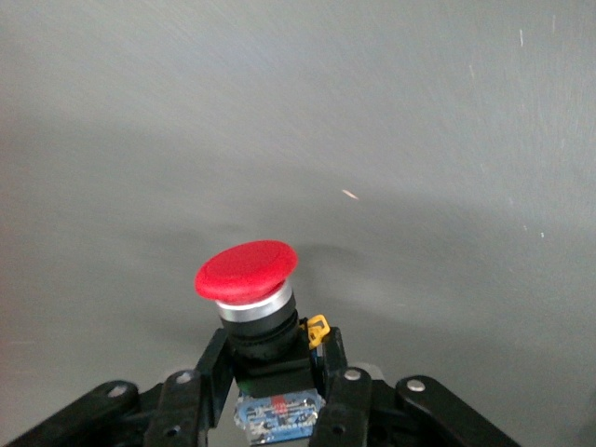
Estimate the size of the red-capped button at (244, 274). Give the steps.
Real span ≈ 4.0 cm
Edges: (196, 290), (297, 257)
Apparent span = √((297 - 196)² + (290 - 257)²) = 106 px
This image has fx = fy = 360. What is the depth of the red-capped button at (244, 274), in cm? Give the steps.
Distance from the camera = focal length · real span / apparent span = 360 · 4.0 / 106 = 13.6 cm
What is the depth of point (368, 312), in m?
0.197
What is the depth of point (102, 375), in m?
0.213
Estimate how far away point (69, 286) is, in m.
0.198
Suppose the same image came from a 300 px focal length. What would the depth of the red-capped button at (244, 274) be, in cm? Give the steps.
Distance from the camera = focal length · real span / apparent span = 300 · 4.0 / 106 = 11.3 cm
